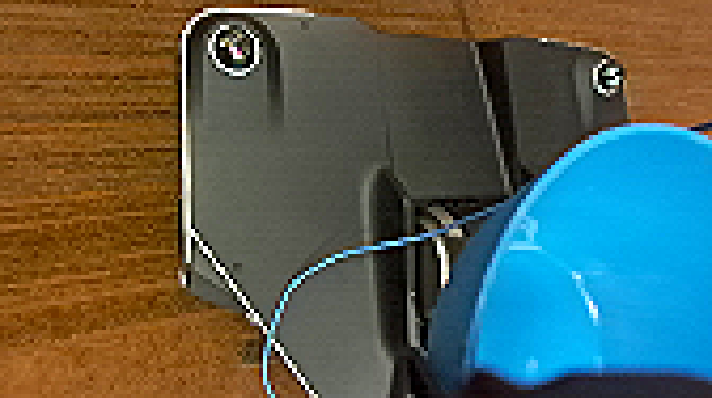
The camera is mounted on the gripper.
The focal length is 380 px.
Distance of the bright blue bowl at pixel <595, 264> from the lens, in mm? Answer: around 176mm
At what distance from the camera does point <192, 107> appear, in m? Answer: around 0.404m
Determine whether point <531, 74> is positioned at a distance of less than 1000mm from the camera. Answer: yes
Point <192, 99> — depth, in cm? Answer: around 40.5cm
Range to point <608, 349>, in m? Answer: around 0.174m
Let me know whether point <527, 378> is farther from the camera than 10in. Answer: no
